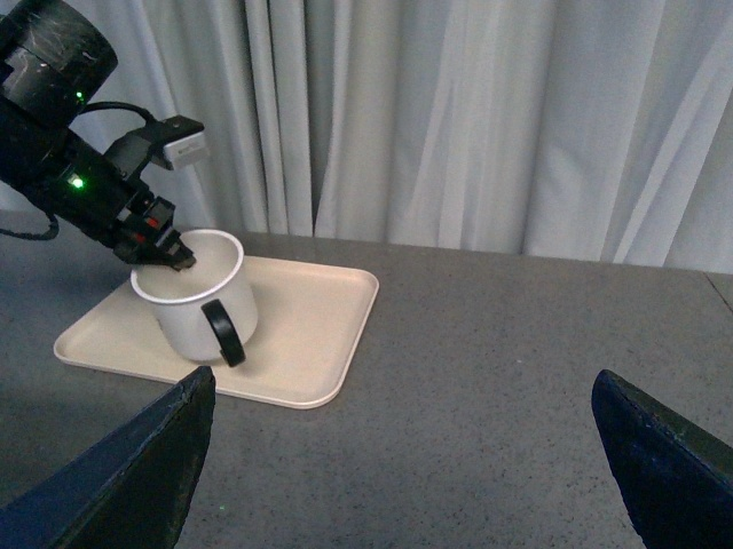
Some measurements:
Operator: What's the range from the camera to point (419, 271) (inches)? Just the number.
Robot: 24.0
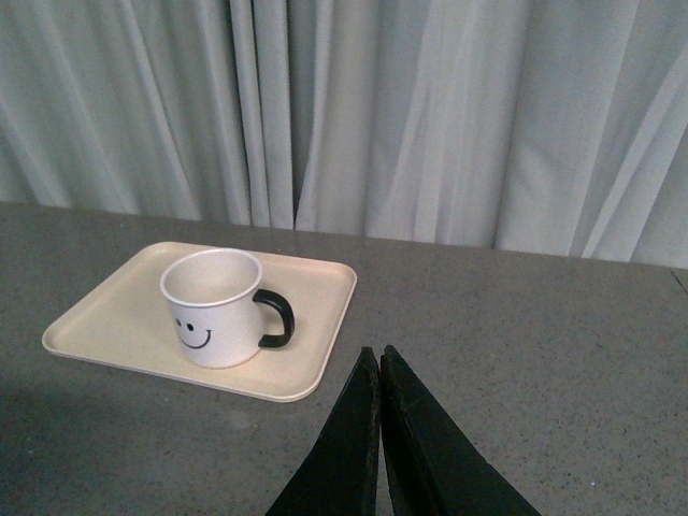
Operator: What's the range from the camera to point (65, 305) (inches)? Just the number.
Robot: 20.4
